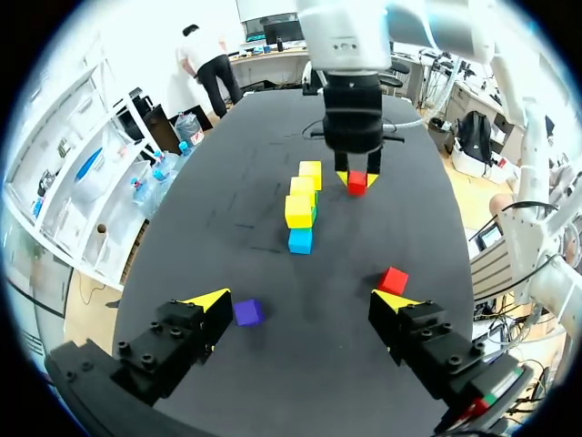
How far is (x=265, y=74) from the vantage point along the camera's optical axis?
247.4 cm

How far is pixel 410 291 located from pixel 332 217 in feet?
0.580

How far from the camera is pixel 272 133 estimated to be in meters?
0.471

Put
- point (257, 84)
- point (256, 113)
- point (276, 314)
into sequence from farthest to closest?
point (257, 84)
point (256, 113)
point (276, 314)

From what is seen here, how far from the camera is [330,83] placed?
0.167 metres

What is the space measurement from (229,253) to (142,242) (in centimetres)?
24.8

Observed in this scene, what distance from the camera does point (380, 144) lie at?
7.50 inches

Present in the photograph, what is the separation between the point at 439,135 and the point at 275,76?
2638 mm

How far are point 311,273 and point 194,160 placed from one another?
43.6 cm

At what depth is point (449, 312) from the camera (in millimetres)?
208

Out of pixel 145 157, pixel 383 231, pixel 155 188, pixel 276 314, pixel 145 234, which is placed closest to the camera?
pixel 276 314

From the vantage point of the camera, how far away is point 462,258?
0.248m

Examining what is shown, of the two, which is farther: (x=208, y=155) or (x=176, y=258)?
(x=208, y=155)

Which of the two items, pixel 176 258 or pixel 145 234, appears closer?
pixel 176 258

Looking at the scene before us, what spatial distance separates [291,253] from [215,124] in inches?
94.92

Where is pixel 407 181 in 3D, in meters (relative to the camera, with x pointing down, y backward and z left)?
(-0.085, -0.345, -0.223)

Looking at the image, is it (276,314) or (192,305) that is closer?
(192,305)

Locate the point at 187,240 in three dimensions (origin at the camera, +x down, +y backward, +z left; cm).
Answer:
(3.5, -32.1, 21.4)

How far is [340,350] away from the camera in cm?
21.1

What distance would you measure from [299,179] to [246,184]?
17.0 centimetres

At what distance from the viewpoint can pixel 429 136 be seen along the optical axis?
430mm

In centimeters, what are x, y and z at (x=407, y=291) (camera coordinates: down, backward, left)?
(10.3, -23.9, -16.1)

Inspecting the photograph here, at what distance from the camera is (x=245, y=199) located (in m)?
0.356
